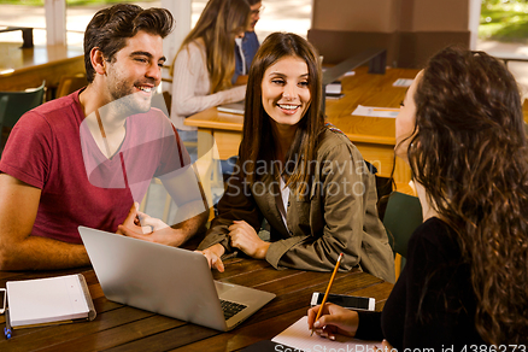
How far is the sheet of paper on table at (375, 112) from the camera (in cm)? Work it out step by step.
Edge pixels: (354, 110), (398, 113)
True size parallel to the image plane ≈ 23.5 cm
Size in the image = √((398 − 354)² + (113 − 110)²) = 44 px
Focal length ≈ 570 px
Depth = focal length × true size ÷ size in the image = 570 × 23.5 ÷ 44 = 304.4 cm
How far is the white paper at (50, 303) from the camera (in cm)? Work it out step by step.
Edge pixels: (7, 306), (91, 298)
True size parallel to the image plane ≈ 18.6 cm
Size in the image = √((91 − 7)² + (306 − 298)²) = 84 px
Depth = focal length × true size ÷ size in the image = 570 × 18.6 ÷ 84 = 126.2 cm
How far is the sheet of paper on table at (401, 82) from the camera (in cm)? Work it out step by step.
Edge pixels: (393, 82), (411, 83)
True size parallel to the image plane ≈ 12.5 cm
Size in the image = √((411 − 393)² + (83 − 82)²) = 18 px
Depth = focal length × true size ÷ size in the image = 570 × 12.5 ÷ 18 = 395.8 cm
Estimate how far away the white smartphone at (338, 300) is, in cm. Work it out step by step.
Edge pixels: (311, 298), (375, 304)
True size parallel to the image plane ≈ 14.3 cm
Size in the image = √((375 − 311)² + (304 − 298)²) = 64 px
Depth = focal length × true size ÷ size in the image = 570 × 14.3 ÷ 64 = 127.4 cm
